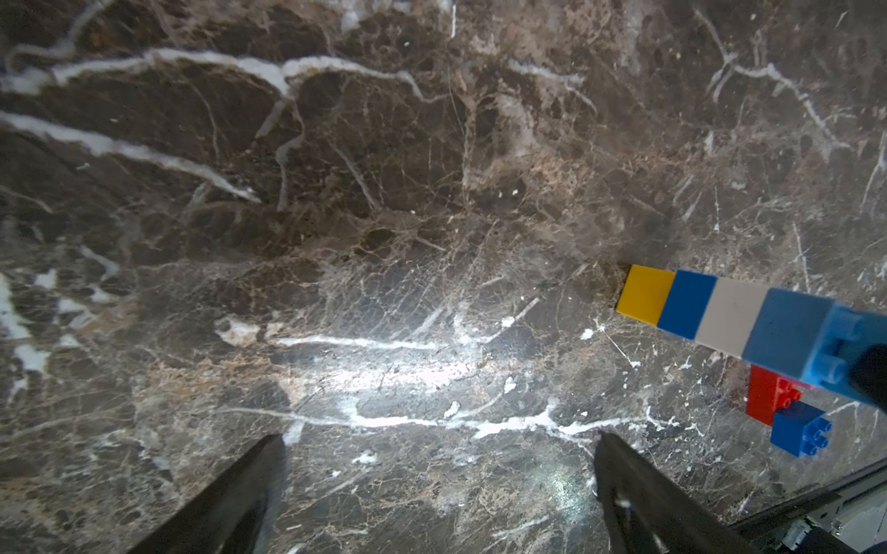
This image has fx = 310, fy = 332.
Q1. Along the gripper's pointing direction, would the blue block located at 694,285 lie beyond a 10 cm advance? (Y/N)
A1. N

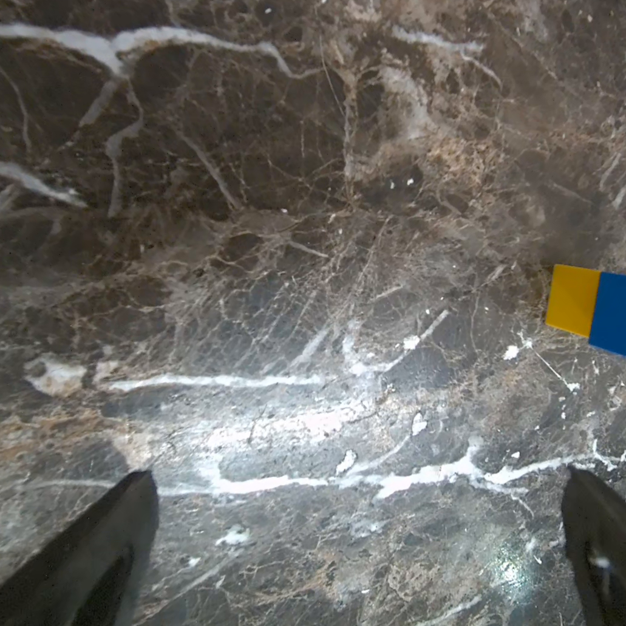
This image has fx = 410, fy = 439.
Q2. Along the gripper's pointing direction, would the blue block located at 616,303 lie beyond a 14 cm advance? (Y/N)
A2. N

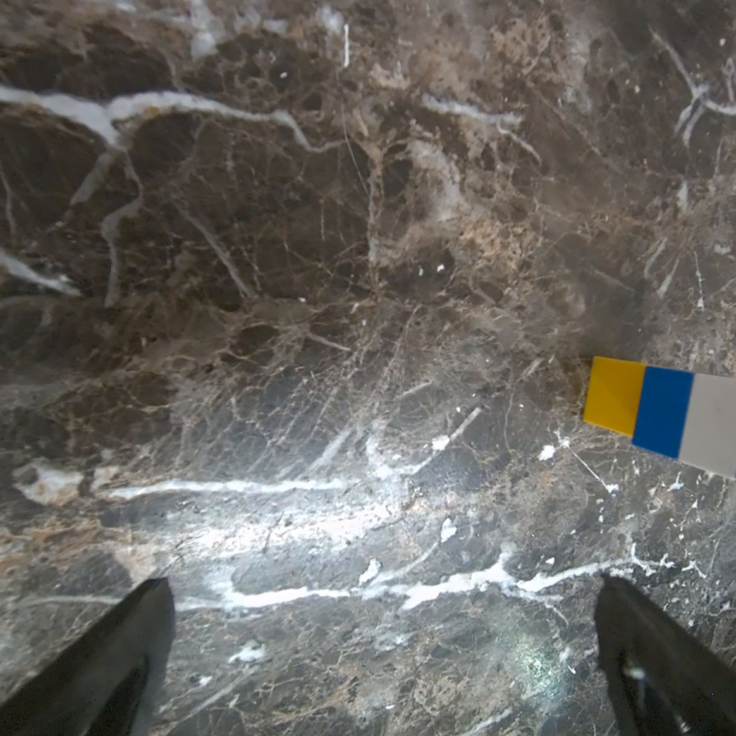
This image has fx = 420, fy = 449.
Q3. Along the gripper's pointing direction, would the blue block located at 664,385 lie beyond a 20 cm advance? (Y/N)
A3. N

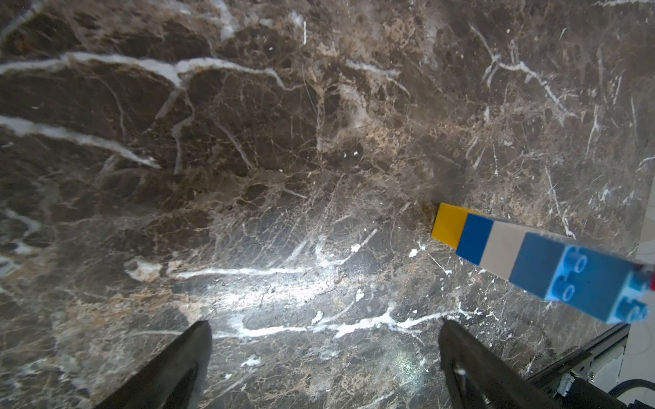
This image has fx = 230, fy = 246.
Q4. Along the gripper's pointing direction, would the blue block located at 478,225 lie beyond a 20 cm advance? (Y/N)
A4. N

